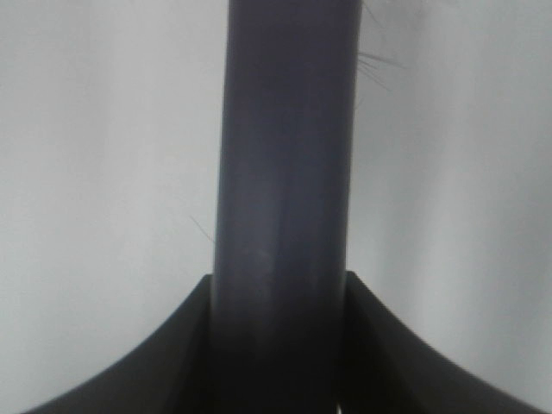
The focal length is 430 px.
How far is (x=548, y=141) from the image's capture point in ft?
1.049

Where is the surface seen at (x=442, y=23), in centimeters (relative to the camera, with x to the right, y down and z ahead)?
(12.1, -12.3, 31.7)

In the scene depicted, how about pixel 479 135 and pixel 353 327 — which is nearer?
pixel 353 327

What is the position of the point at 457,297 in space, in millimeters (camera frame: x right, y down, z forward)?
(140, 81, 335)

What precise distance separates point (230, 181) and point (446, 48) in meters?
0.282

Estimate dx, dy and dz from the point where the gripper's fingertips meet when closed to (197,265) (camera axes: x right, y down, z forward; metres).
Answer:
(-0.062, 0.026, 0.221)

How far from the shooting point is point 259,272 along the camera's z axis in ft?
0.292

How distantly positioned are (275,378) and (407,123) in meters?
0.270

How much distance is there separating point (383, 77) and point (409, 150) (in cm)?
5.8

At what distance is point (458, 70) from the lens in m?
0.319

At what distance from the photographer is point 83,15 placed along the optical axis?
0.328 m

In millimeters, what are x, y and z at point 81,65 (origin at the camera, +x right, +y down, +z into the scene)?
(-148, -96, 331)

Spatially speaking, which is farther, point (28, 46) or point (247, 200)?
point (28, 46)

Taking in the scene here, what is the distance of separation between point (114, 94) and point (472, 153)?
10.76 inches

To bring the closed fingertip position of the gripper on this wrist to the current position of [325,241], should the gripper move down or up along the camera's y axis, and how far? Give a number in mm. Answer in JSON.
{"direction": "up", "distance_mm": 21}

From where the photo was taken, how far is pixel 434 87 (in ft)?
1.052

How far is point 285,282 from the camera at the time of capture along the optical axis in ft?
0.291

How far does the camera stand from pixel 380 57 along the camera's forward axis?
1.049ft

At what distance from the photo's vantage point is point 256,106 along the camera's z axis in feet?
0.296

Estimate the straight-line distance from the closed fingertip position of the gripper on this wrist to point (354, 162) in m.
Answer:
0.223

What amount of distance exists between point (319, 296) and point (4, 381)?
38.2 centimetres

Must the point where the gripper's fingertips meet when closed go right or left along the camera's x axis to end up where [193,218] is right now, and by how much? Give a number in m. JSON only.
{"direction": "left", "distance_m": 0.065}

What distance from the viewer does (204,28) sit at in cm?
32.5

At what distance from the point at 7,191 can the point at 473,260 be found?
1.196 ft

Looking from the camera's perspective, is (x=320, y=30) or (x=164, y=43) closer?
(x=320, y=30)
